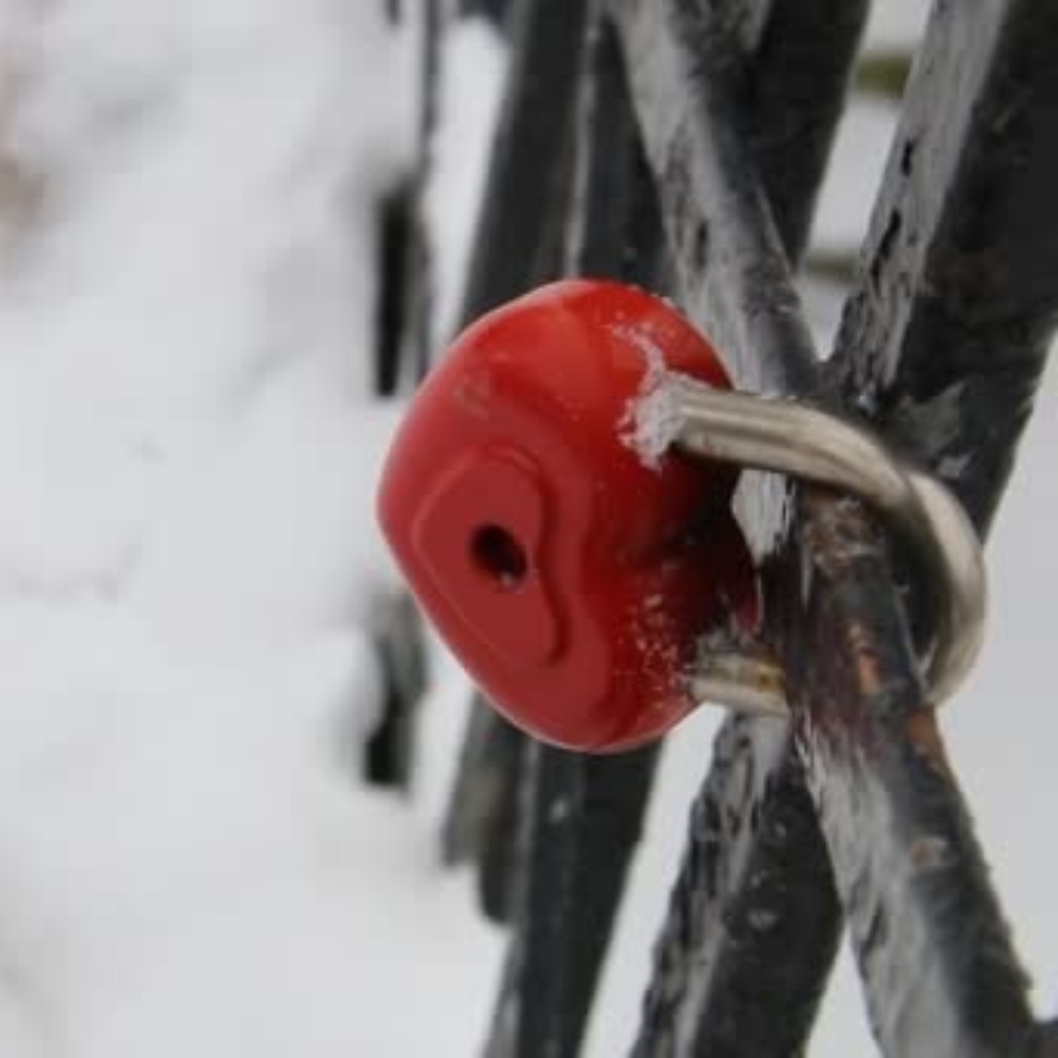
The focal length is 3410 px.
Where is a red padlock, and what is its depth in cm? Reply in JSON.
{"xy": [564, 515], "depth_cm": 38.1}
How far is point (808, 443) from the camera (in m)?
0.367
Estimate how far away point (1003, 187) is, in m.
0.390
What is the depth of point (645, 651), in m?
0.388
